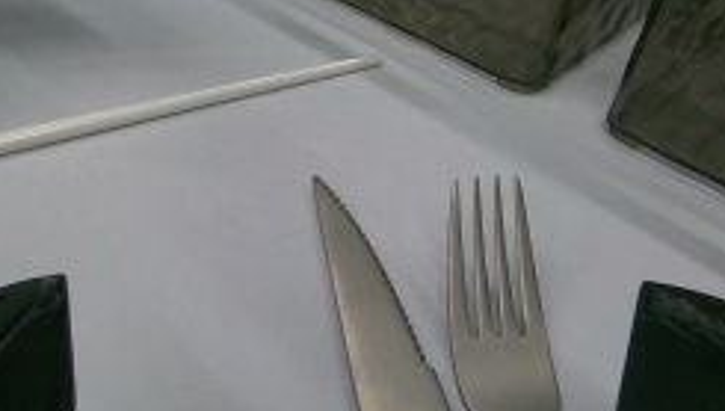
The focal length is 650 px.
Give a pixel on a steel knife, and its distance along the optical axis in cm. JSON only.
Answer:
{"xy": [386, 359], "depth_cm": 15.7}

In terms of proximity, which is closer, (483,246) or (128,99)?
(483,246)

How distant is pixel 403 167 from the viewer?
208 mm

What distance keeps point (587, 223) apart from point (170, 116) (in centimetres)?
14.0

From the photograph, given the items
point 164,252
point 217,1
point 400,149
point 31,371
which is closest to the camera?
point 31,371

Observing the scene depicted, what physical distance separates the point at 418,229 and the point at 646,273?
61mm

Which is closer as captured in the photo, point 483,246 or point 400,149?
point 483,246

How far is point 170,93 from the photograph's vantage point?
0.234m

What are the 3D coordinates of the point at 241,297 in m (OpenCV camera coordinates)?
(-0.033, 0.025, 0.170)

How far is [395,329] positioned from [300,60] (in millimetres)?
127

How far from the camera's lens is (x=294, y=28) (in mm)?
266

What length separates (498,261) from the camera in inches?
6.81

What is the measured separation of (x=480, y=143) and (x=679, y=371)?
140 millimetres

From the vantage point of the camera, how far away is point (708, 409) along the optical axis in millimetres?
78

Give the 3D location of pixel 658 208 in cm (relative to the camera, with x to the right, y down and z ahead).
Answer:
(8.5, 0.1, 19.8)

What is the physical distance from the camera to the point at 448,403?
15.2 centimetres

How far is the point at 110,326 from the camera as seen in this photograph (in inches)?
6.35

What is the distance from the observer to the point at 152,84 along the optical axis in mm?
238
